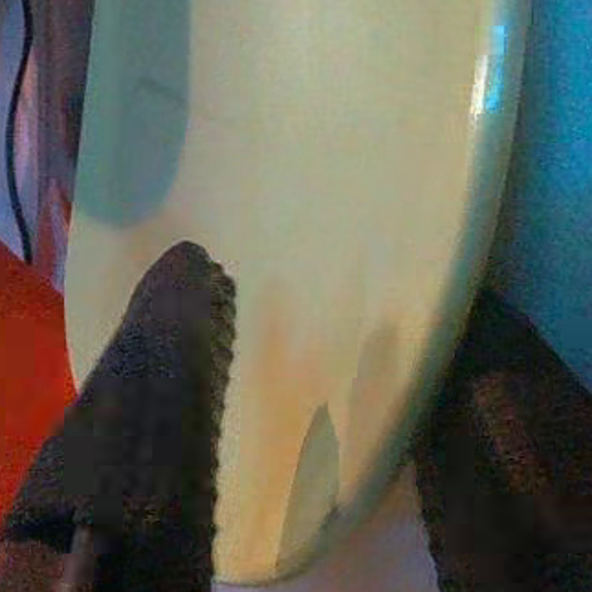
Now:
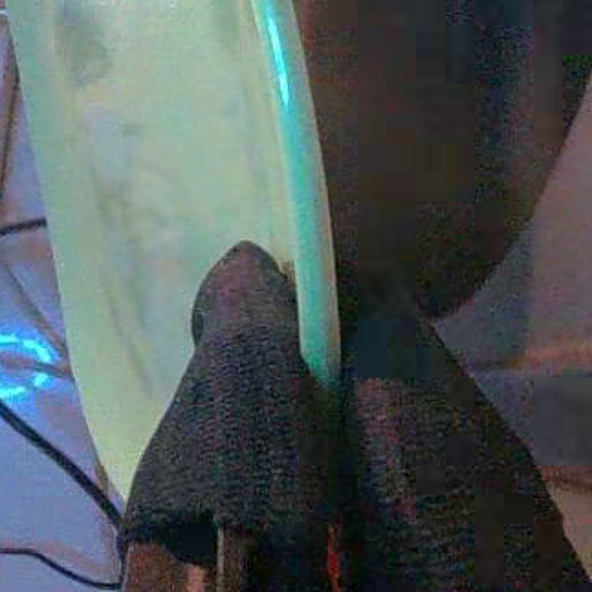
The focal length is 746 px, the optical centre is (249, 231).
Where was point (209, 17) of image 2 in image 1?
out of view
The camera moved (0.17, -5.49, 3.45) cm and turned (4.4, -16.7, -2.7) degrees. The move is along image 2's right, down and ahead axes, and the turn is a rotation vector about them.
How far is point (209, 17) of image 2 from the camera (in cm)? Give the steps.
In image 1: out of view, so can't triangulate
Depth by eye ≈ 14.0 cm
